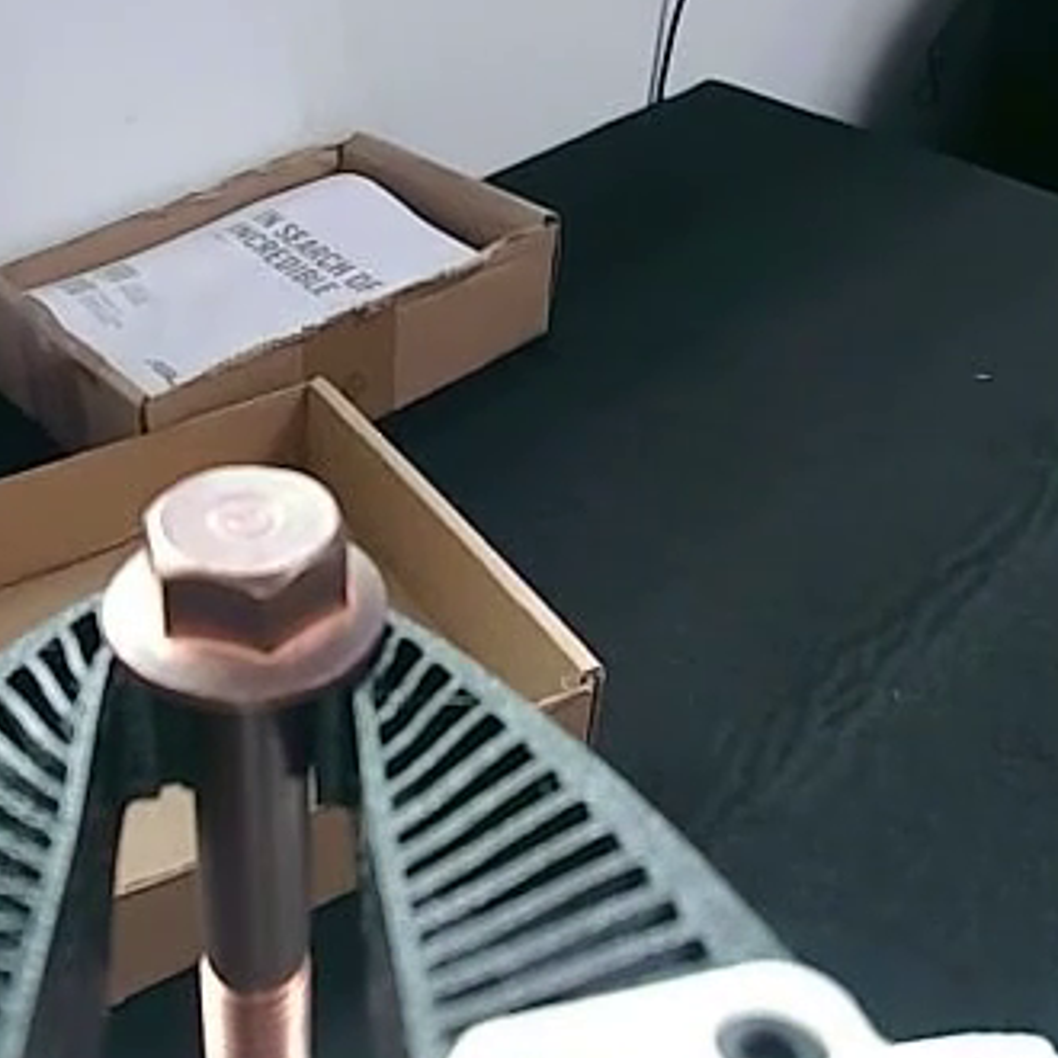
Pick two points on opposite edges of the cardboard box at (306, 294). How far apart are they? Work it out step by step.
Real size ≈ 20.7 cm
Endpoints: (18, 403), (537, 208)
Size in the image = √((537 − 18)² + (403 − 208)²) = 554 px
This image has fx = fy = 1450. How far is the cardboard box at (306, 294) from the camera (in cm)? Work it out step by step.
Depth = focal length × real size ÷ size in the image = 1450 × 20.7 ÷ 554 = 54.2 cm
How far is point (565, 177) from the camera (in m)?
0.708
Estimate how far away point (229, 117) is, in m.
0.590
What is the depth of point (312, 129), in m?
0.624
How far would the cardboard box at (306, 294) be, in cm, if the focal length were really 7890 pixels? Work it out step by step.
Depth = focal length × real size ÷ size in the image = 7890 × 20.7 ÷ 554 = 294.8 cm
